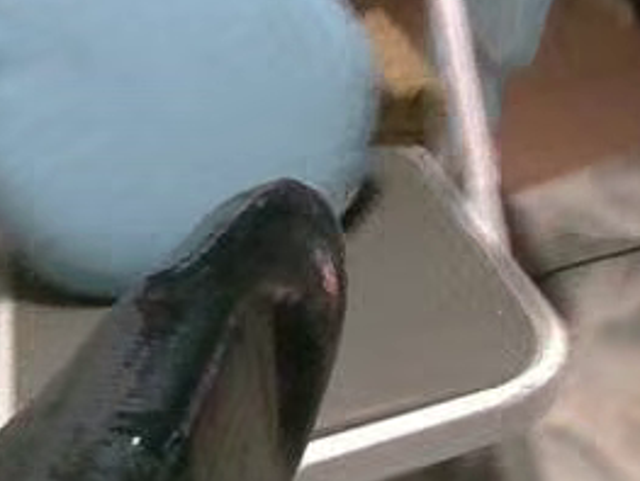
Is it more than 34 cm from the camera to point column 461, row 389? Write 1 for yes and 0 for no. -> 1
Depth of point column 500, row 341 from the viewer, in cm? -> 68.9 cm
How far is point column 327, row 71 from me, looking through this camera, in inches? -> 29.3 in
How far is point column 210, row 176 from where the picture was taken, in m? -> 0.734 m
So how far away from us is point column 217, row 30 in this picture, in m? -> 0.716 m
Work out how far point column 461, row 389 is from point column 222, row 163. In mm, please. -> 238 mm
